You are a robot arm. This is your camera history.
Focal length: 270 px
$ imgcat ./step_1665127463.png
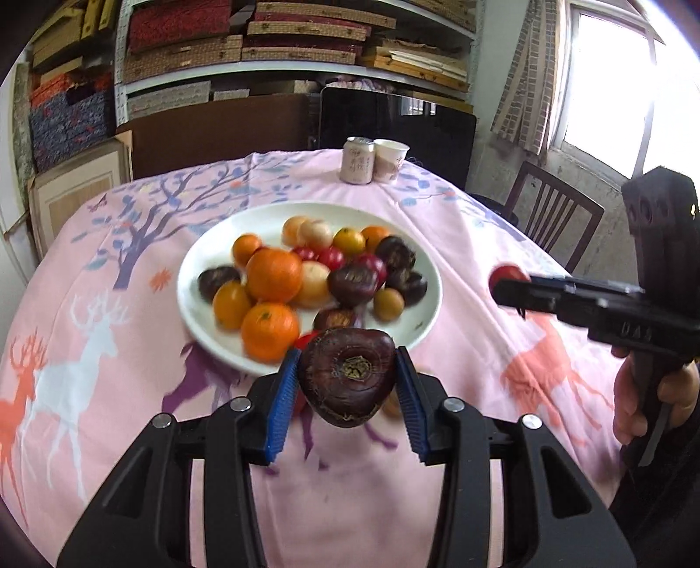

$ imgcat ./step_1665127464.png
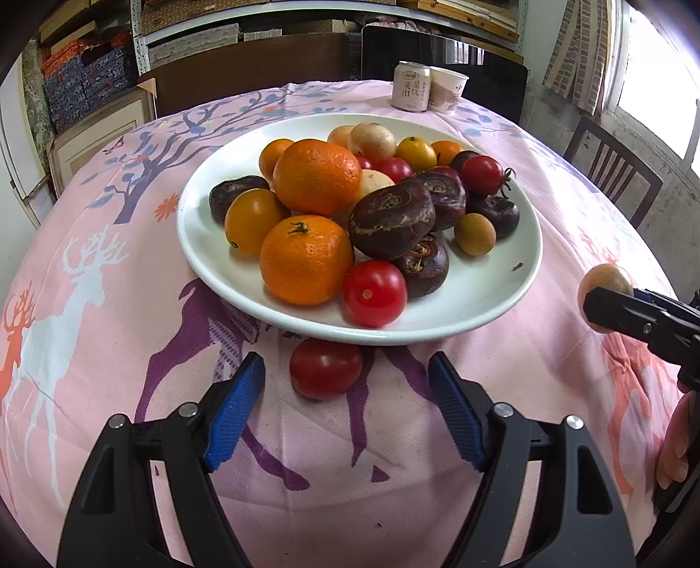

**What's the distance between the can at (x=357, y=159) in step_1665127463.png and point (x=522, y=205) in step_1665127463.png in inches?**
50.3in

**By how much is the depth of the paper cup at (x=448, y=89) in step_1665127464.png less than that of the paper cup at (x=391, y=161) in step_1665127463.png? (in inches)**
5.8in

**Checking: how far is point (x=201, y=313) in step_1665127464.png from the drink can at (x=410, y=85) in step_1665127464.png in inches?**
17.4in

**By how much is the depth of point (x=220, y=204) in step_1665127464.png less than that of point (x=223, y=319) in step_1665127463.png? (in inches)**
1.7in

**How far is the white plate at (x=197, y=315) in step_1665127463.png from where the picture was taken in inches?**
7.9in

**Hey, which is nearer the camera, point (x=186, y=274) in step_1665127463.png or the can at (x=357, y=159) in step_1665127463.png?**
point (x=186, y=274) in step_1665127463.png

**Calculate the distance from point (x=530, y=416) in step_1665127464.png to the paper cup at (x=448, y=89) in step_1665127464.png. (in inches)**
18.9in

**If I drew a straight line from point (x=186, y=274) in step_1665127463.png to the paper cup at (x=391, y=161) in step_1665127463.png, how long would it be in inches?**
17.1in

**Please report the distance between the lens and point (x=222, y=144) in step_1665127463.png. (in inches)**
37.9in

